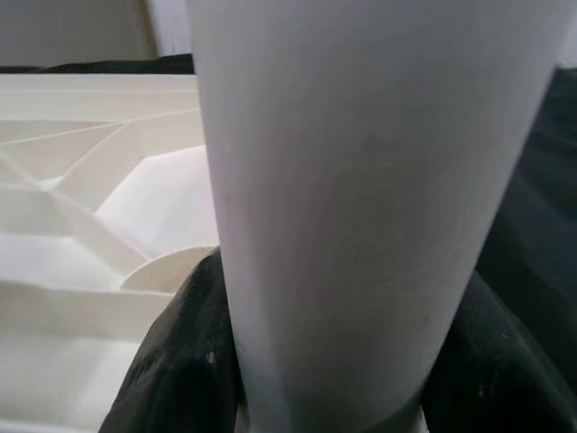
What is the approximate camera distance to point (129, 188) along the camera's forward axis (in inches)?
9.38

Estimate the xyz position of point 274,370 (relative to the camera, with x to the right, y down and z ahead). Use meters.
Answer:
(-0.002, 0.025, 0.057)

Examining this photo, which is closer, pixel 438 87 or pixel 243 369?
pixel 438 87

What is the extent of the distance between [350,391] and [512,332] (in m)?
0.027

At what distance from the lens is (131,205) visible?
0.223 metres

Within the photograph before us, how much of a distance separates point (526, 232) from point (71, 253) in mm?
249

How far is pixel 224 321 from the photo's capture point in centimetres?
5.9

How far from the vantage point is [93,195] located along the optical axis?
0.227m

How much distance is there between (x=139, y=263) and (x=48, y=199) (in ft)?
0.299

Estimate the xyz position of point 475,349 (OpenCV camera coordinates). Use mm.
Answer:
(28, 21, 55)

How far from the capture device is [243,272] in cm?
5.4

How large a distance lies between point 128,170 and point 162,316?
8.59 inches

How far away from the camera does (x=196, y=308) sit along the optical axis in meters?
0.061

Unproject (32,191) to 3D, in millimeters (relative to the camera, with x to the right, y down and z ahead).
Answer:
(-157, -13, 223)

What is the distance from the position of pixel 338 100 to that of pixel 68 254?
199 millimetres

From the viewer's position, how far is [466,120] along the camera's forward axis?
44 millimetres

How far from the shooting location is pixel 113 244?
0.190 metres

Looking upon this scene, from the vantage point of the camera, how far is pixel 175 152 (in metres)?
0.283
